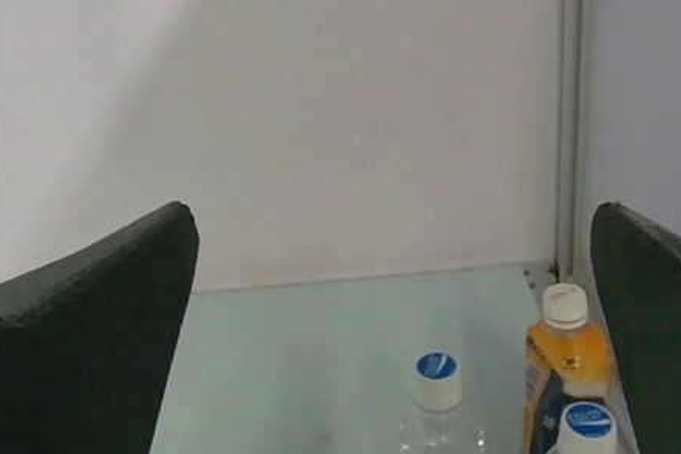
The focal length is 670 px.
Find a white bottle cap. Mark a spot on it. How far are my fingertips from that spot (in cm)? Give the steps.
Where the fingertips would meet: at (389, 215), depth ≈ 14.9 cm
White bottle cap: at (586, 442), depth ≈ 34.8 cm
Forward = object depth − fingertip depth = 34.8 − 14.9 = 19.9 cm
Right of the fingertips ≈ 10.2 cm
Down from the fingertips ≈ 14.4 cm
Total distance = √(forward² + right² + down²) = √(19.9² + 10.2² + 14.4²) = 26.6 cm
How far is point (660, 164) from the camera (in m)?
0.63
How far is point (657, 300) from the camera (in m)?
0.11
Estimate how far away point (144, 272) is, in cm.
12.1
